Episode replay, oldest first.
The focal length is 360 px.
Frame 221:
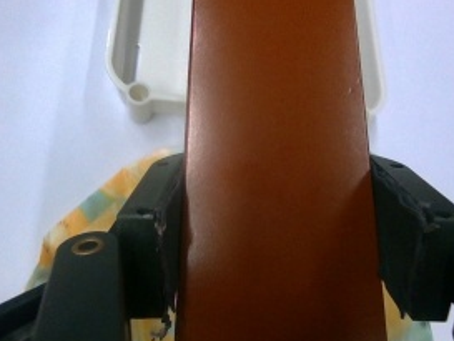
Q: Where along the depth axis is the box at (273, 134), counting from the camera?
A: Around 9.5 centimetres.
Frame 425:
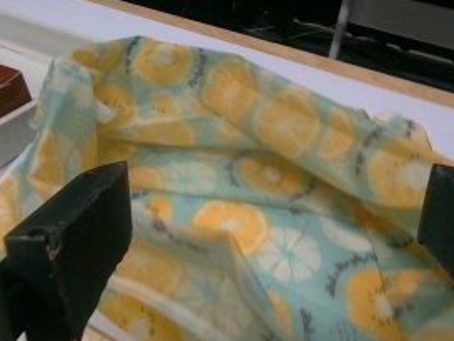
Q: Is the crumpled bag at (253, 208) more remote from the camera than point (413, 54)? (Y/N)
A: N.
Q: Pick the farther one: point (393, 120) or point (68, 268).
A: Point (393, 120).
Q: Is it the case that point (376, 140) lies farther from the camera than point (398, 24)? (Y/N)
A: N.
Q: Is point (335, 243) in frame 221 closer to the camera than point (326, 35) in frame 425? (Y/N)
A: Y.
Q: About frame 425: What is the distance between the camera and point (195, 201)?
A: Around 25.8 centimetres.
